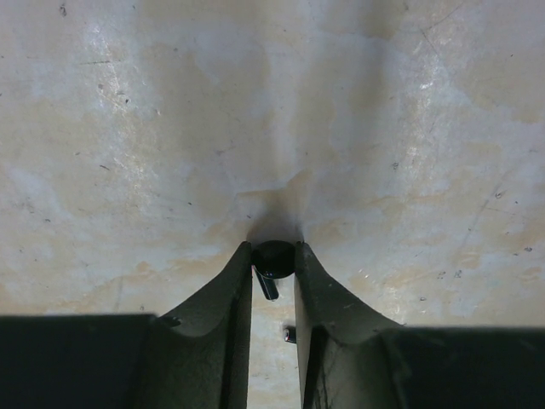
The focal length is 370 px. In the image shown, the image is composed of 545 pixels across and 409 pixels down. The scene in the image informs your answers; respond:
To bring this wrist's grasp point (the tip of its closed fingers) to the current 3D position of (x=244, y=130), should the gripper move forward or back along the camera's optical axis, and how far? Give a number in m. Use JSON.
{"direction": "back", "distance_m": 0.023}

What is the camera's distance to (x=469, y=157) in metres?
0.128

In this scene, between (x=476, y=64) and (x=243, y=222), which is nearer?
(x=476, y=64)

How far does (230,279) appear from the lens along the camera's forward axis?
104 millimetres

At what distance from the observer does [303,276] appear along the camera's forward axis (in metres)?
0.107

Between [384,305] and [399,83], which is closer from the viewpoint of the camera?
[399,83]

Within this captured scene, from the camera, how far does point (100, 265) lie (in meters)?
0.160

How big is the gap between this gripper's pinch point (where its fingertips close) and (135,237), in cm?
5.7

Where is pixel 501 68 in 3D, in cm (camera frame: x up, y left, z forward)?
(4.2, -7.1, 11.3)

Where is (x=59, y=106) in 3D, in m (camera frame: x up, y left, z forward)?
(0.033, 0.072, 0.123)

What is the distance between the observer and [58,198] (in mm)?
143

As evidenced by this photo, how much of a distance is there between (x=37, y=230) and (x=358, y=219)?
0.131 m

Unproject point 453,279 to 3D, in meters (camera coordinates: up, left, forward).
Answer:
(-0.033, -0.078, 0.158)

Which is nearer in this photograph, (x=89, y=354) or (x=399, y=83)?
(x=89, y=354)

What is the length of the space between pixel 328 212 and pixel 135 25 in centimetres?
9.0

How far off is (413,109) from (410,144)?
0.040 feet

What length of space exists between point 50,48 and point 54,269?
0.095 metres

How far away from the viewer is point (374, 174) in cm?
13.3

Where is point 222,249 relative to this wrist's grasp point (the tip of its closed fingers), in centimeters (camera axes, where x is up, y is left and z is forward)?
(0.1, 2.2, 0.4)

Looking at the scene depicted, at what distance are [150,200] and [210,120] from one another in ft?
0.136

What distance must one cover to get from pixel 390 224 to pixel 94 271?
12.8 cm

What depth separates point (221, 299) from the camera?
0.089 m

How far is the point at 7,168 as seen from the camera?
0.447 ft

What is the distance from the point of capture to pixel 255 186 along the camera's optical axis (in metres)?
0.137

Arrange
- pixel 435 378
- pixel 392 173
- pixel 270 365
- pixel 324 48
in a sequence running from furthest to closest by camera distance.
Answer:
pixel 270 365 → pixel 392 173 → pixel 324 48 → pixel 435 378

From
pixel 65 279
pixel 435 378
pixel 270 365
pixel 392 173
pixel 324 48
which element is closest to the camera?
pixel 435 378

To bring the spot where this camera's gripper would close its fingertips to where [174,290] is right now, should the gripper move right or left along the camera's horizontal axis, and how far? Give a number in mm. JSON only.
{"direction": "left", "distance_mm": 45}
